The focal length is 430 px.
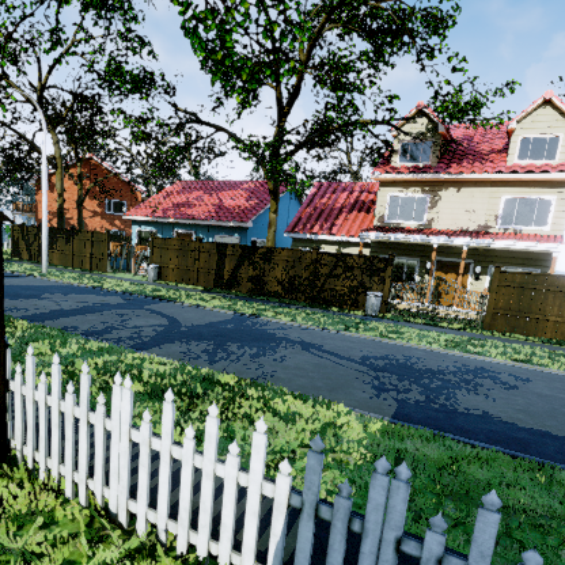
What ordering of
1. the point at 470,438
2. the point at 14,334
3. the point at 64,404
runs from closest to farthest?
the point at 64,404, the point at 470,438, the point at 14,334

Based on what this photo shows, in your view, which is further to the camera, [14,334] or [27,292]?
[27,292]

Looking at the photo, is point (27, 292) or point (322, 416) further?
point (27, 292)

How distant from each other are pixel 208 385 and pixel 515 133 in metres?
18.7

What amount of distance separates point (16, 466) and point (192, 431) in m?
2.17

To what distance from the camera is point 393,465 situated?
486cm

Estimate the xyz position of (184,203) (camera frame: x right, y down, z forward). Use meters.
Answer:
(-6.94, -5.36, 30.88)

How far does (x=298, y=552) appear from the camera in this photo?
7.91 ft

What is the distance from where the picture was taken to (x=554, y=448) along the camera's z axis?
610cm

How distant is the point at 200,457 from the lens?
2.77m

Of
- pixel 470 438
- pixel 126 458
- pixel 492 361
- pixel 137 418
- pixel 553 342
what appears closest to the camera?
pixel 126 458

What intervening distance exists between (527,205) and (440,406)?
15.3 m

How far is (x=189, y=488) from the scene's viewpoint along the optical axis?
280 centimetres

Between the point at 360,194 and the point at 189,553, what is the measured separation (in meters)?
24.9

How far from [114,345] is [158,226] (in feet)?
74.7

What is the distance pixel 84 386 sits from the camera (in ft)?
10.8

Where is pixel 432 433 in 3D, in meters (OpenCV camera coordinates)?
(2.05, 2.10, 5.85)

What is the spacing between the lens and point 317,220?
2554 cm

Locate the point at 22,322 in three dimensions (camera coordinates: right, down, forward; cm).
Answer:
(-646, 102, 1044)

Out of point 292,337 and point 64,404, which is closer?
point 64,404

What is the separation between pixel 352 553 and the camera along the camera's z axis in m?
3.16

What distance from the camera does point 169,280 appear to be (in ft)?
78.9

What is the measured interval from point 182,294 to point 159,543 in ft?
55.6
